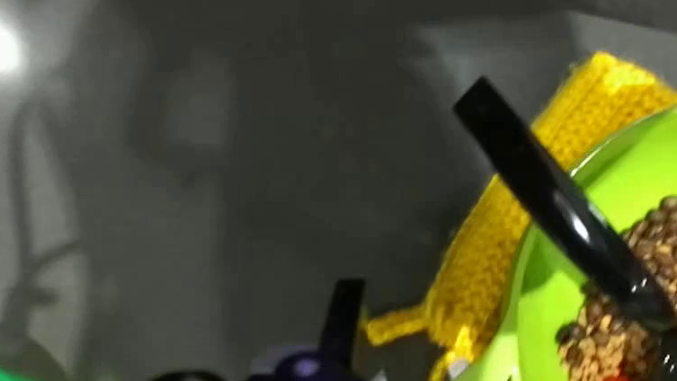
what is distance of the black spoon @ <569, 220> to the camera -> 22.5cm
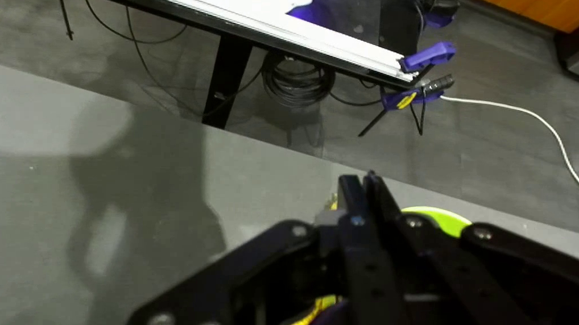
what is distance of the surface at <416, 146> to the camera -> 170.3cm
